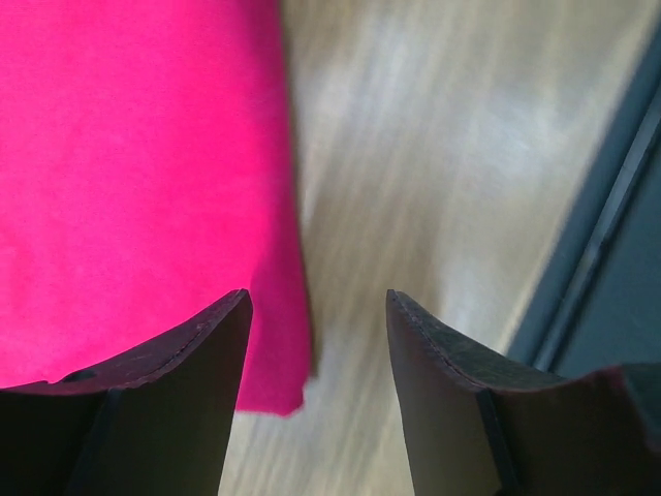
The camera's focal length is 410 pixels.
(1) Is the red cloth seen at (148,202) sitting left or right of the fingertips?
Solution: Left.
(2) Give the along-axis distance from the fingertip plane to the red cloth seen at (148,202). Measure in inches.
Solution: 1.8 in.
